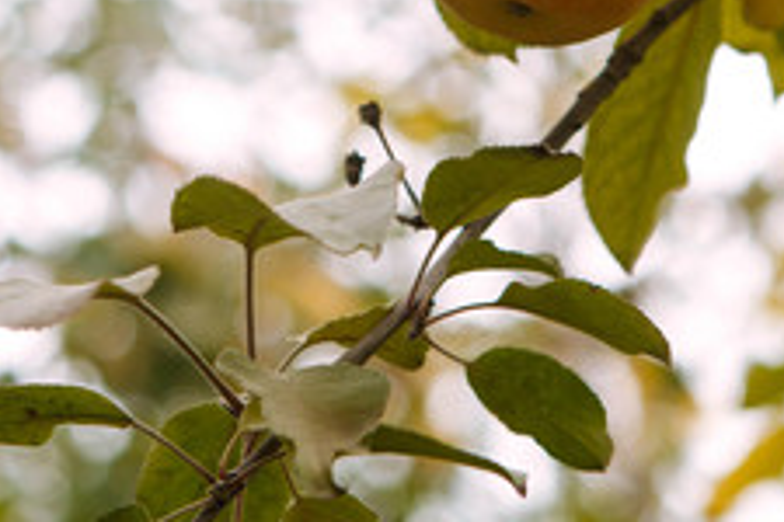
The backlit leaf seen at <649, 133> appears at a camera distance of 80.7 cm.
